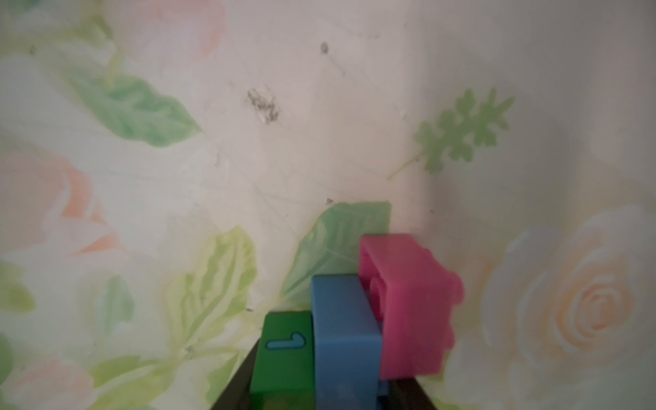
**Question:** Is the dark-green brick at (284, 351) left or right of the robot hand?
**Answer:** left

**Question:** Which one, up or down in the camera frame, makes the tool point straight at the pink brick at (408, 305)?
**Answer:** up

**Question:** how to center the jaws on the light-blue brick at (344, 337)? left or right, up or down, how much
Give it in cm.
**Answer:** right by 0.6 centimeters and up by 2.9 centimeters

